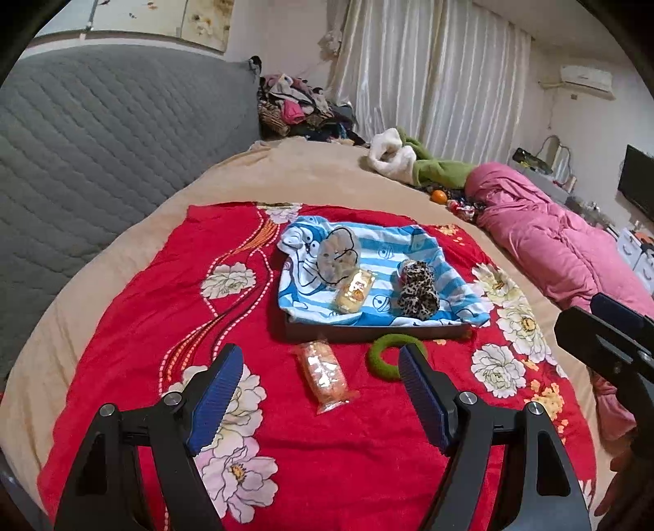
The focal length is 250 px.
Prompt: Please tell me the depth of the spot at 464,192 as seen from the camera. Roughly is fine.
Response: 34 in

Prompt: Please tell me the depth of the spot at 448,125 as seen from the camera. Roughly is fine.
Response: 83 in

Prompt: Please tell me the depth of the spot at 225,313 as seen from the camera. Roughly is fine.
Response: 14 in

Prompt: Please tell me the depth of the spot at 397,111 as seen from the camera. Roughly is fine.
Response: 81 in

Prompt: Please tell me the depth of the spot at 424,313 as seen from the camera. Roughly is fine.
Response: 15 in

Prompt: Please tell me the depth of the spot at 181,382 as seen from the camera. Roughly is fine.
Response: 10 in

